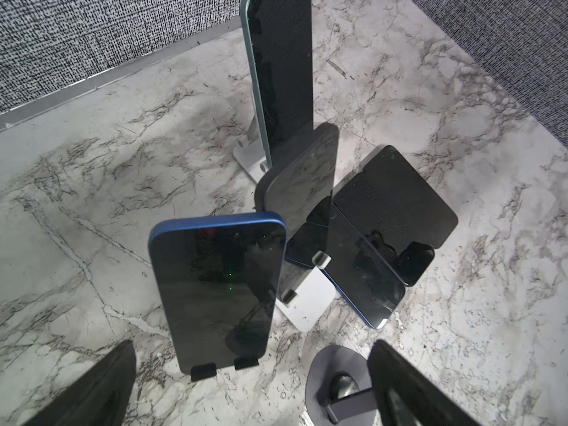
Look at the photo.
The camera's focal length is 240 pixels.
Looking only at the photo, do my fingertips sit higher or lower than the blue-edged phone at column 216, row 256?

lower

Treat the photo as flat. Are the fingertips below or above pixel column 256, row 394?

above

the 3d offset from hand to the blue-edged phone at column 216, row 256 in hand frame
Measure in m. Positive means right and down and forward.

(-0.017, -0.014, +0.043)

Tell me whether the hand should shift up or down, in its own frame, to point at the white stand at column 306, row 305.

down

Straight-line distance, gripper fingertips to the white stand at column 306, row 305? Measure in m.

0.197

